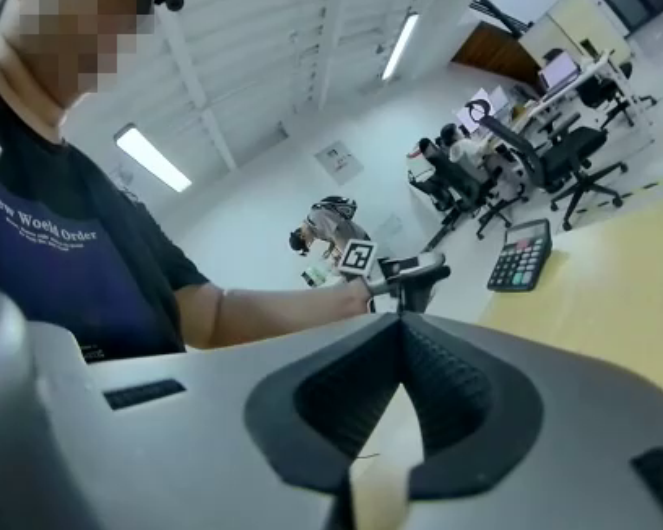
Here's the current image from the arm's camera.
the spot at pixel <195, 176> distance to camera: 10 feet
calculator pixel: <522, 259>
